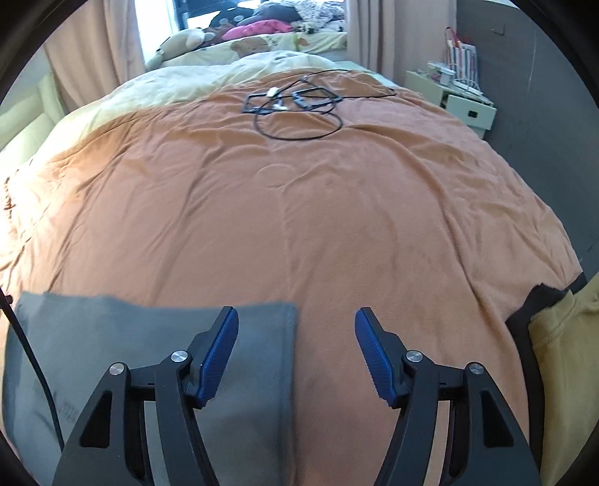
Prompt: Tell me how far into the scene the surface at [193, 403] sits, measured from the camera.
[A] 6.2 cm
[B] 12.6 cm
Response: A

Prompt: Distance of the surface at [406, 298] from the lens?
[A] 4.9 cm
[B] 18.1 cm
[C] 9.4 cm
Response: B

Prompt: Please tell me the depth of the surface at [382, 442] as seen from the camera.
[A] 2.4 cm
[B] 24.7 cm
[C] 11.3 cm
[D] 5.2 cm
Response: C

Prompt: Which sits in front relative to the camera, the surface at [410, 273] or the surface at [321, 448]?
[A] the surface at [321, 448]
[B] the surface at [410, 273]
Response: A

